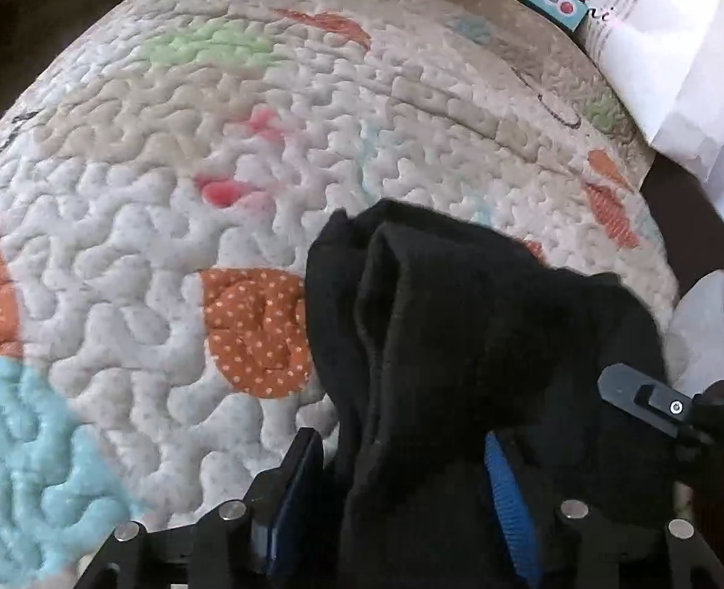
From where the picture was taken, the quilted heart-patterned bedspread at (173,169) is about 0.15m away.
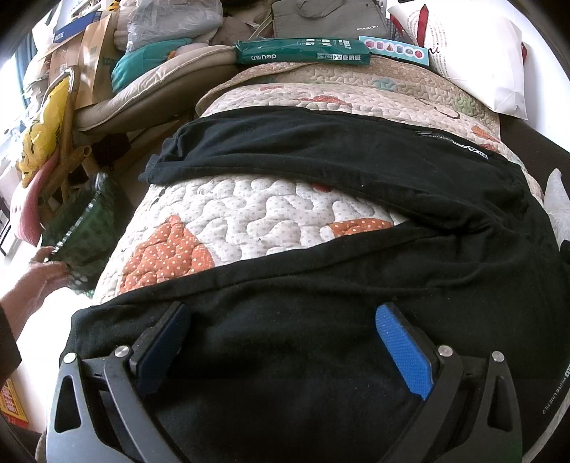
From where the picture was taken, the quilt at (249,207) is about 0.15m away.
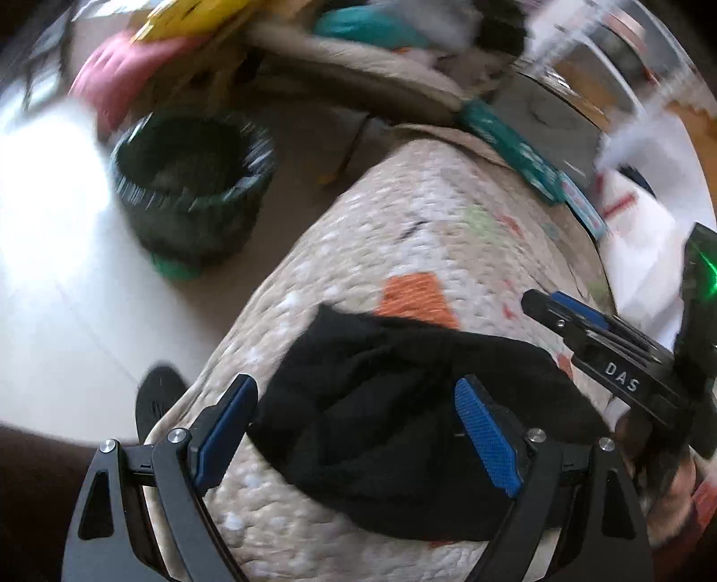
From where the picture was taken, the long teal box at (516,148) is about 0.48m away.
